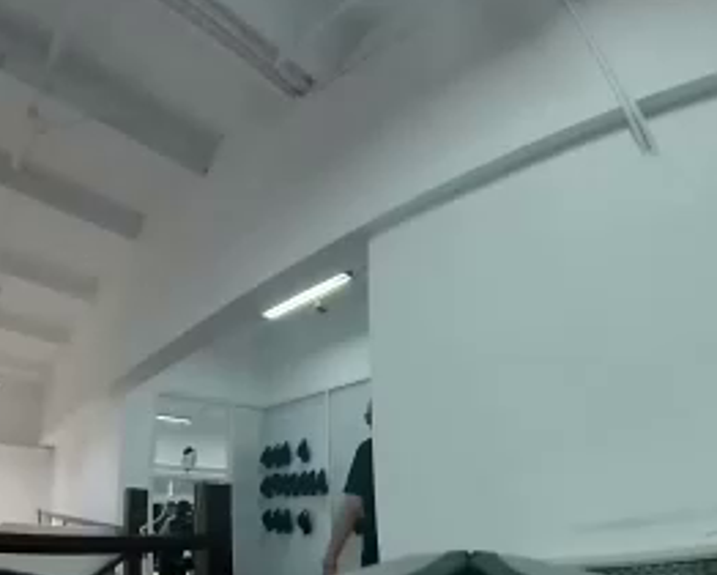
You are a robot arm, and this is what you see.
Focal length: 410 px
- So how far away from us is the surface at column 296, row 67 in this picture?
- about 2.36 m
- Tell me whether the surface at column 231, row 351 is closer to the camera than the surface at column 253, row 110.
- no
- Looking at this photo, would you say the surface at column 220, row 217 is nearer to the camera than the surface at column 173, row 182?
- yes
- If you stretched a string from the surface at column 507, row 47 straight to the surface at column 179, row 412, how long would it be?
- about 4.26 m
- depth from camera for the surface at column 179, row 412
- about 4.21 m
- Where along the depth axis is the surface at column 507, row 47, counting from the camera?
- about 1.45 m
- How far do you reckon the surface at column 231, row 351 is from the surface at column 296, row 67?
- about 3.14 m
